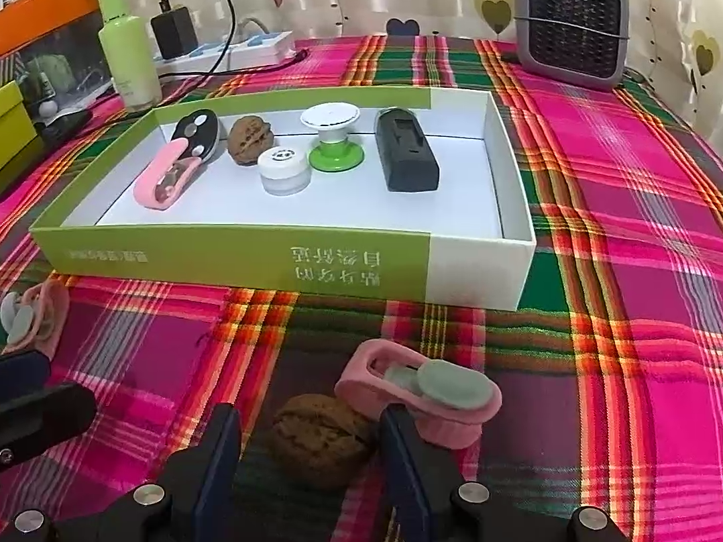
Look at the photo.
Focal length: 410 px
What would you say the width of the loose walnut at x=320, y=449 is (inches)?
1.1
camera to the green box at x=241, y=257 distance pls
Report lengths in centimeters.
16.2
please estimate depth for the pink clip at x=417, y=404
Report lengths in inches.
4.4
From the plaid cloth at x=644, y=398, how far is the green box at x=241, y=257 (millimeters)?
166
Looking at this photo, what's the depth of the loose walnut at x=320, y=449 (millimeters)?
105
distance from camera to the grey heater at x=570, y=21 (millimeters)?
251
